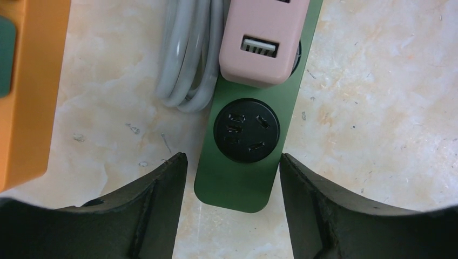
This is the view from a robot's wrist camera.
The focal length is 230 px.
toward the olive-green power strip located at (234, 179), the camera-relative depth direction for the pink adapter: farther
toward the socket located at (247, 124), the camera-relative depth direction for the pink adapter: farther
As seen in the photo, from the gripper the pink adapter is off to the right.
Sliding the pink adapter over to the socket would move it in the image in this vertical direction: down.
